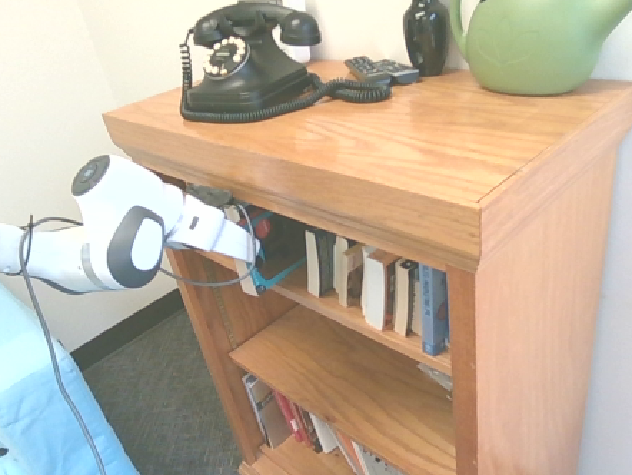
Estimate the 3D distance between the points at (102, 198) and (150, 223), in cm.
6.8
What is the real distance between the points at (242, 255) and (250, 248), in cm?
1.8
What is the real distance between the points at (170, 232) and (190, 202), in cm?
5.4
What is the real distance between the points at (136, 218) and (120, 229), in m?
0.025
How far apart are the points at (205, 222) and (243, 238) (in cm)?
6.3
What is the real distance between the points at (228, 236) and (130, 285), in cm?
15.7
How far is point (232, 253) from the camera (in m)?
0.824
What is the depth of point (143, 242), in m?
0.728
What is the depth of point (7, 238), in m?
0.698
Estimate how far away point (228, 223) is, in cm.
81.9
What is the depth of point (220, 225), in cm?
80.5
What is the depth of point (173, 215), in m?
0.793
